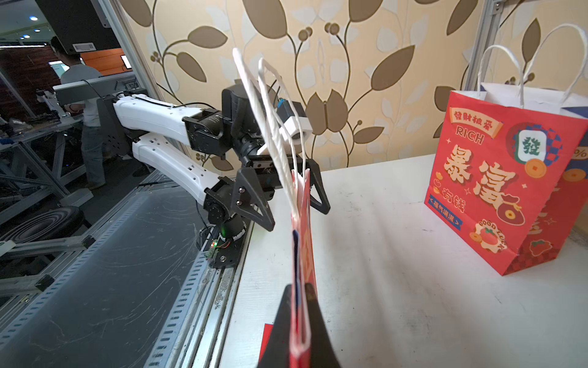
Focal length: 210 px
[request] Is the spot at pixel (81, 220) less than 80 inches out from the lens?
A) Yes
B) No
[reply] A)
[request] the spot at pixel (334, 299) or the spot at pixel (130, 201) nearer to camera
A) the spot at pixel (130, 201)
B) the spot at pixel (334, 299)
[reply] B)
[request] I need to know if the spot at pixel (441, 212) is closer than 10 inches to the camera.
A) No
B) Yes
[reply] A)
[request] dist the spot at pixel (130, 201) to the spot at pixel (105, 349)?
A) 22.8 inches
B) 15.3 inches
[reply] A)
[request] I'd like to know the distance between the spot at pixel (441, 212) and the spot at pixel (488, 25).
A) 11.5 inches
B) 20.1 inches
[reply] B)
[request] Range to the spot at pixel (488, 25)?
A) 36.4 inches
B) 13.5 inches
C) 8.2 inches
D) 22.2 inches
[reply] D)
